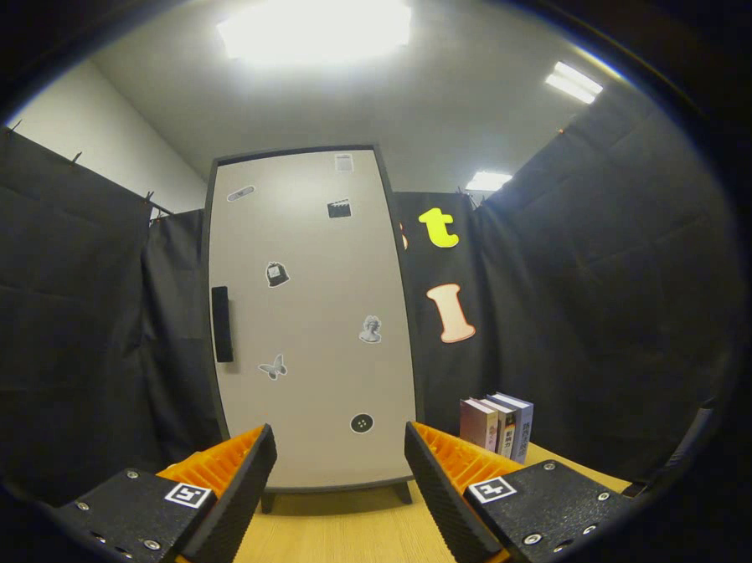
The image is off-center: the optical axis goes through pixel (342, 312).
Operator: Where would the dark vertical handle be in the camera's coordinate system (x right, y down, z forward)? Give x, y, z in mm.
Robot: -192, 21, 416
